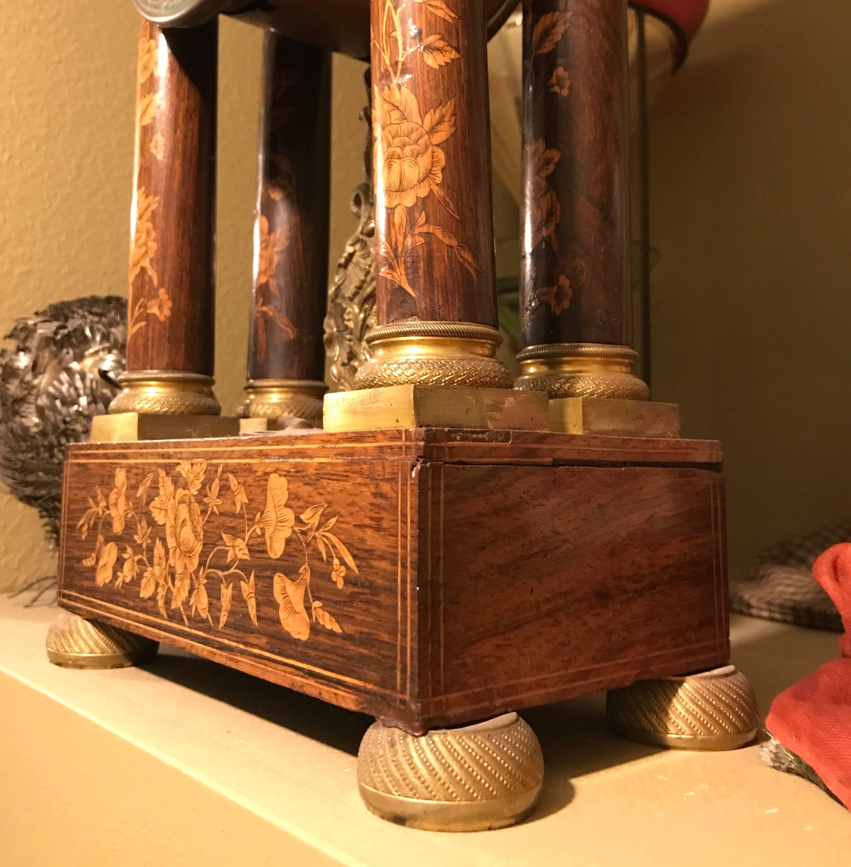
Input: From the camera's point of view, which is nearer: the textured brass foot at [451, 774] or the wooden column at [172, 225]?
Output: The textured brass foot
Input: So how far away from us is the brass plinth block at [435, 409] in this picture?
Output: 359 mm
Input: How much is the width of the wooden column at [172, 225]?
Output: 30 mm
Input: Length of the textured brass foot at [451, 774] (longest side)?
Output: 45 mm
